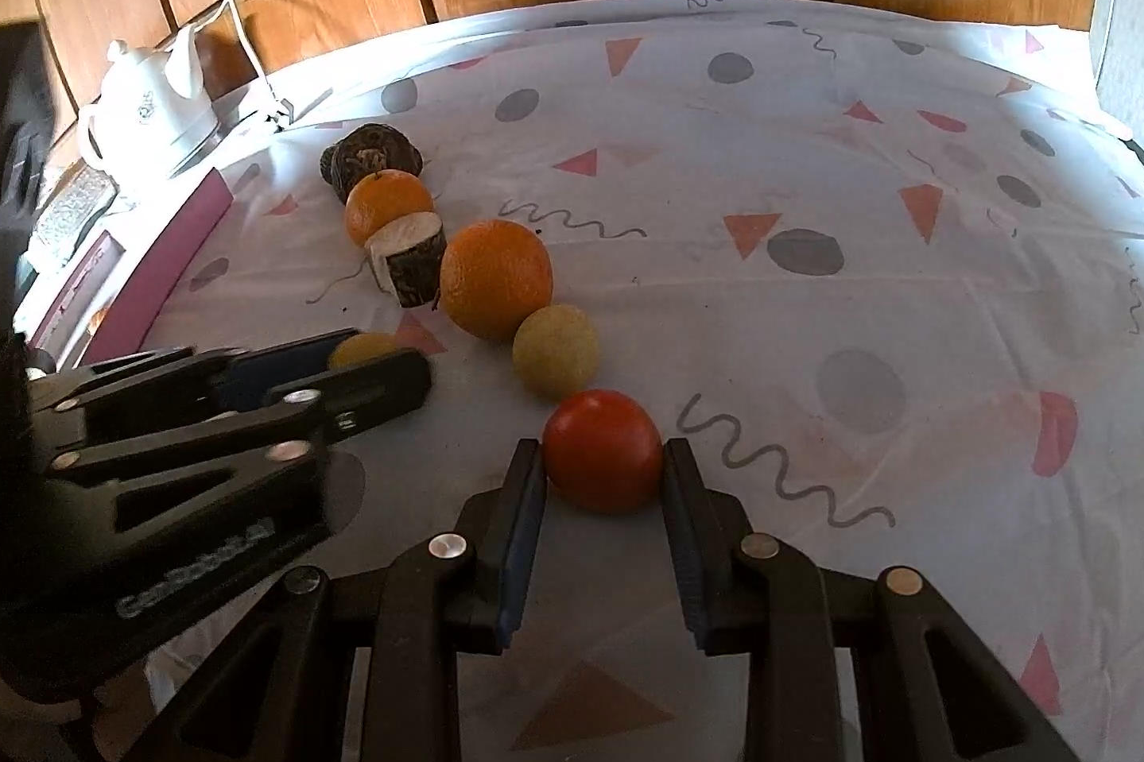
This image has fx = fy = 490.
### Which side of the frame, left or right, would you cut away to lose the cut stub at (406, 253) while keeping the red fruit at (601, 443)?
left

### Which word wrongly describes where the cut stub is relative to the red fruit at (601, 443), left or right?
right

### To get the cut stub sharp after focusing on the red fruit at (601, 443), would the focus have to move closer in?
no

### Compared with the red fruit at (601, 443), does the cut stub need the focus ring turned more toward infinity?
yes

